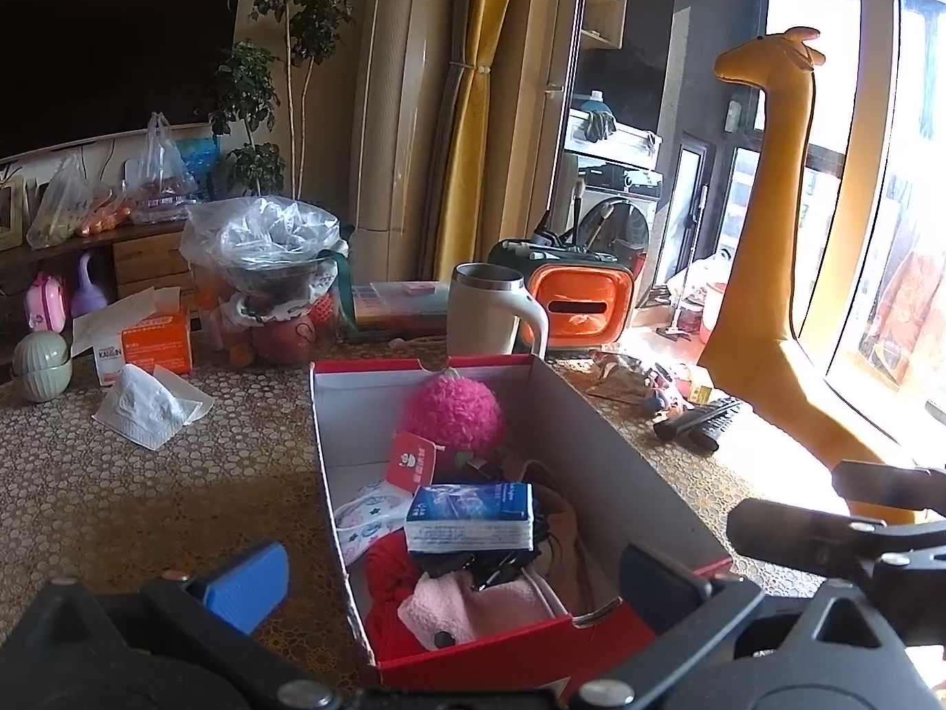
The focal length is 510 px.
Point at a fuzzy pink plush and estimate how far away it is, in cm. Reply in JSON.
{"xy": [454, 412], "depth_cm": 40.0}
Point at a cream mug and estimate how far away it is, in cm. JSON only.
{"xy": [488, 297], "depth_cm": 58.6}
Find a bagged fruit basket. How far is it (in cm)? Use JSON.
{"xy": [263, 257], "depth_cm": 52.1}
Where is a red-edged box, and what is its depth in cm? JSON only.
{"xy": [622, 503], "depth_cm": 35.7}
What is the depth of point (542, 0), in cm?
129.6
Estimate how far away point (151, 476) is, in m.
0.42
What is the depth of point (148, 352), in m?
0.54
